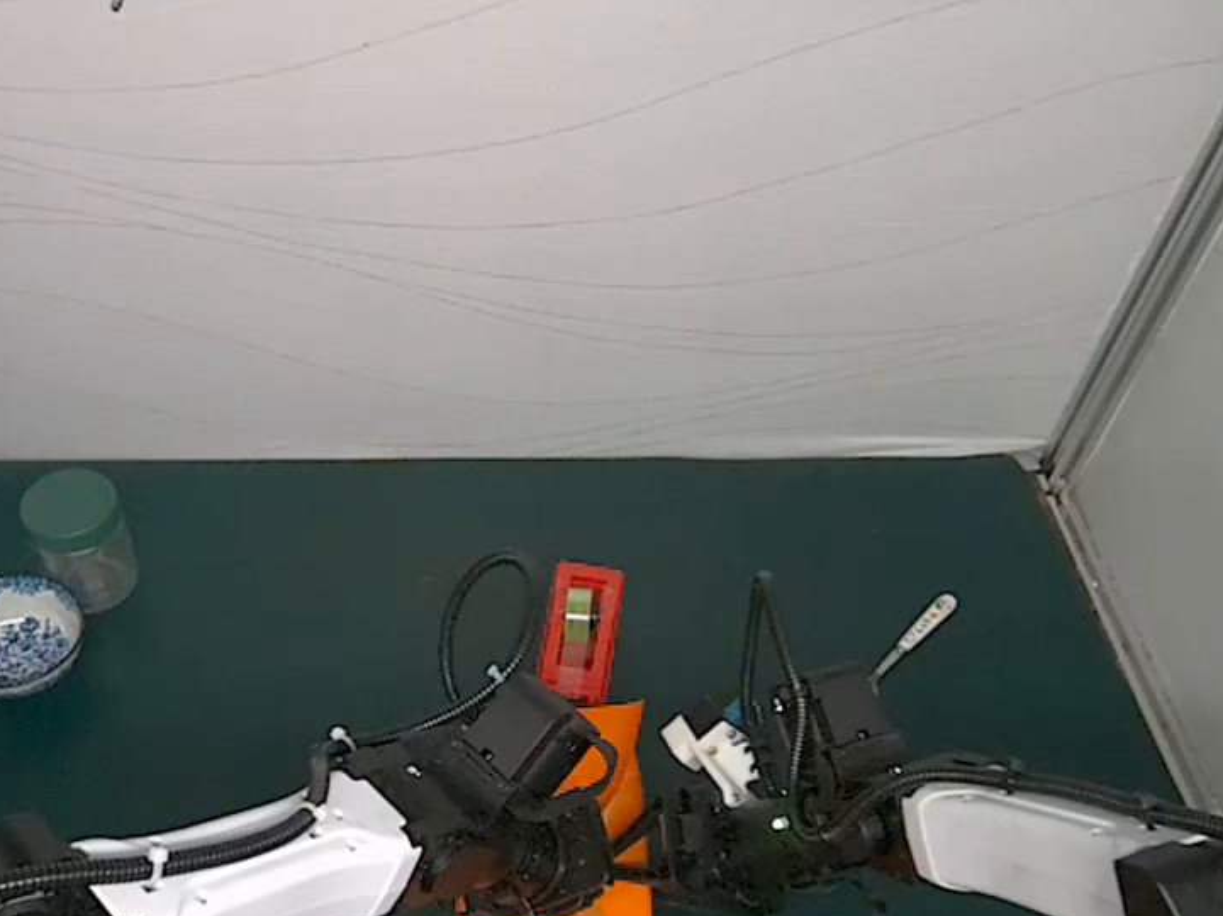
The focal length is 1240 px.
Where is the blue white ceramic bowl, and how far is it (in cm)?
(11, 635), 109.4 cm
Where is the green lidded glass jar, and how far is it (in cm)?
(77, 519), 105.5 cm
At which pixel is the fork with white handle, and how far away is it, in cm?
(945, 604), 112.6 cm
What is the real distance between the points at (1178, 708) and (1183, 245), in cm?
40.7
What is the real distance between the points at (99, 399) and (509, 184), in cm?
45.1
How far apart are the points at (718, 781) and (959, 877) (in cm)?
21.7
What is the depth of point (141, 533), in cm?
111.7
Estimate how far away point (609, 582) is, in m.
1.065
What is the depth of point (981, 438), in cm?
127.7
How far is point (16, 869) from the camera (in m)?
0.483
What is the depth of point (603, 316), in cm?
119.1
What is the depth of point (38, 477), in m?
1.077
